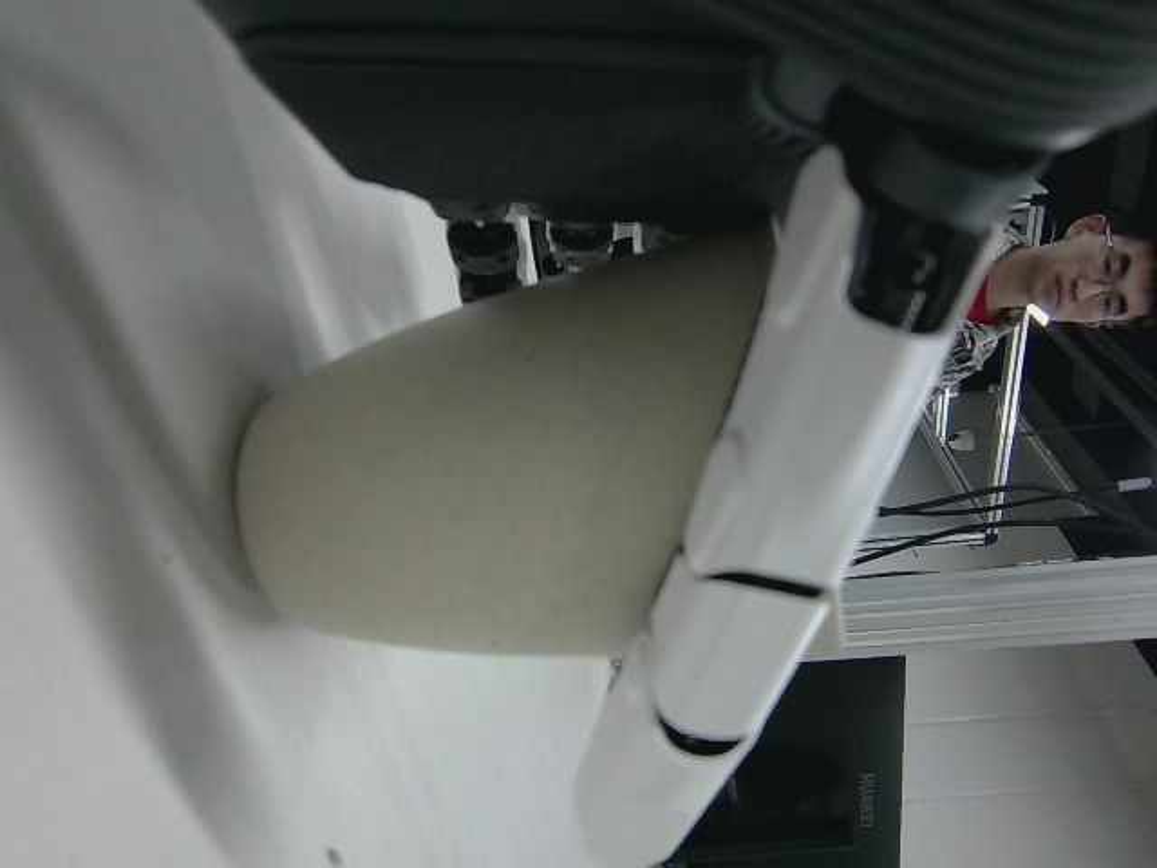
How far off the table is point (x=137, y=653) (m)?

Its height is 0.000 m.

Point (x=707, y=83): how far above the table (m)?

It's 0.093 m up.

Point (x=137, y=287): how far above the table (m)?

Its height is 0.000 m.

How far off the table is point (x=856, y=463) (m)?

It's 0.104 m up.

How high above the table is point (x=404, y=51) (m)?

It's 0.066 m up.

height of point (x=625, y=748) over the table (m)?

Its height is 0.076 m.

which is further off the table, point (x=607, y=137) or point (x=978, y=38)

Point (x=978, y=38) is higher.

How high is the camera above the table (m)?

It's 0.088 m up.

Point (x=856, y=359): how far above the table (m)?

It's 0.104 m up.

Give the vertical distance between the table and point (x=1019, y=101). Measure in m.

It's 0.114 m up.

